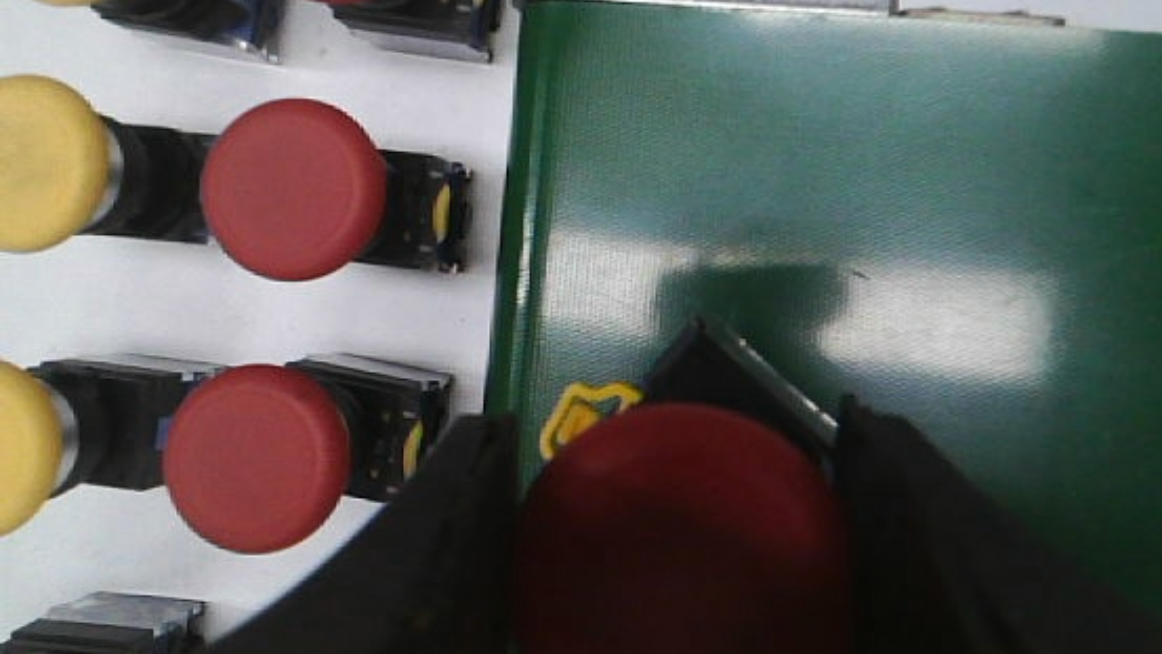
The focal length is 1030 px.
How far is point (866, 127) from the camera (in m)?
0.21
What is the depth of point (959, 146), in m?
0.21
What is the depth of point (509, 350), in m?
0.21
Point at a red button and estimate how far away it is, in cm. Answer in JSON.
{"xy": [683, 558], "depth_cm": 10.9}
